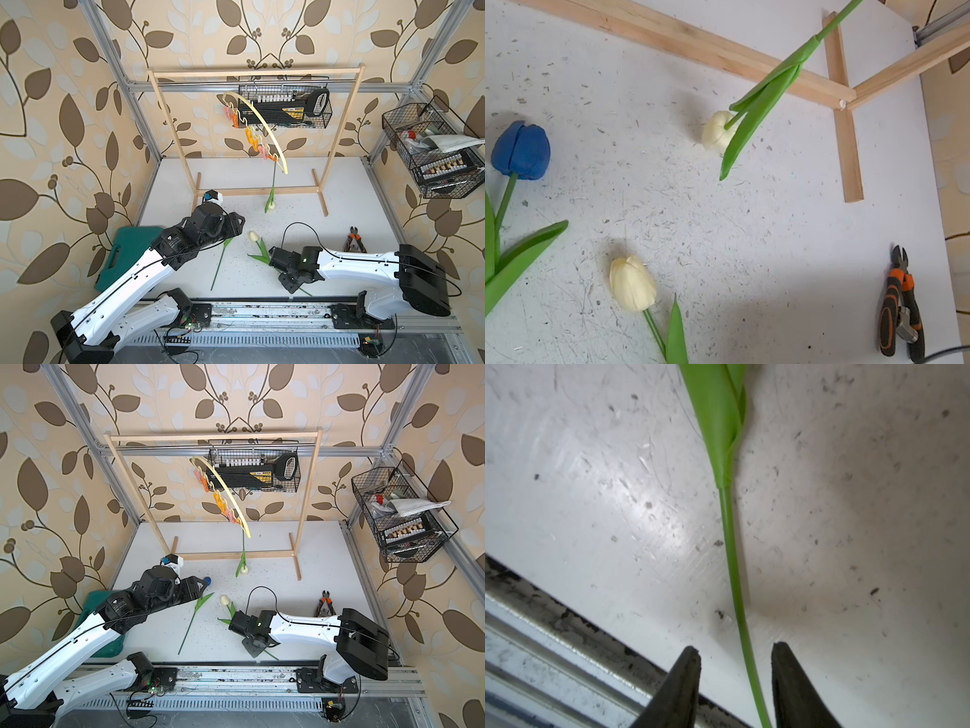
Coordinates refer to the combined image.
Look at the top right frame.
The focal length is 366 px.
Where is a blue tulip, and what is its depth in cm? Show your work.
Pixel: (521, 159)
Endpoints: (515, 173), (531, 124)
Size in the image = √((531 - 515)² + (173 - 124)²) = 52 px
Physical size ≈ 3.8 cm
Distance = focal length × physical size / size in the image = 366 × 3.8 / 52 = 26.7 cm
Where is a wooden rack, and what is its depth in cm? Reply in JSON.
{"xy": [842, 119], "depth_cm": 53.2}
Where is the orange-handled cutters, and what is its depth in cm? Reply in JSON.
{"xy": [902, 306], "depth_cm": 52.9}
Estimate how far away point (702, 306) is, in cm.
36.3
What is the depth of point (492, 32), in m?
0.300
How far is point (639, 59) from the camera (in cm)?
37.2
